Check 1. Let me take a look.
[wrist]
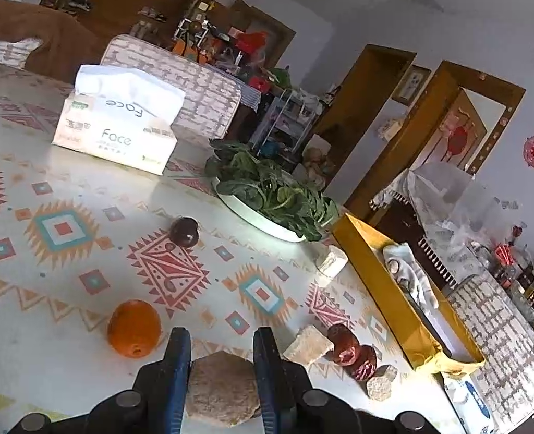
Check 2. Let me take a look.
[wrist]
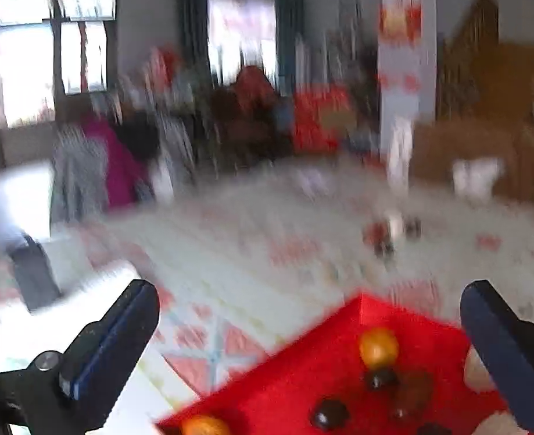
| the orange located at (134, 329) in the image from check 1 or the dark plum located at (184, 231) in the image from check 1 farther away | the dark plum |
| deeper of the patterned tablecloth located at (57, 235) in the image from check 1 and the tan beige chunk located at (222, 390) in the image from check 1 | the patterned tablecloth |
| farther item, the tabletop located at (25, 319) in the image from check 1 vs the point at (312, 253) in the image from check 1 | the point at (312, 253) in the image from check 1 |
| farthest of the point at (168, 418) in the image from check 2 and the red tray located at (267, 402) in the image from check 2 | the red tray located at (267, 402) in the image from check 2 |
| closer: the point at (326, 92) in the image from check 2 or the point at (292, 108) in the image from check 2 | the point at (326, 92) in the image from check 2 |
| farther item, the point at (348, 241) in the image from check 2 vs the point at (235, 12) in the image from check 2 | the point at (235, 12) in the image from check 2 |
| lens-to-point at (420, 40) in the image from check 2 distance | 2128 mm |
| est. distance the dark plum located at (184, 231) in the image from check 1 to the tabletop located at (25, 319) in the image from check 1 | 152 mm |
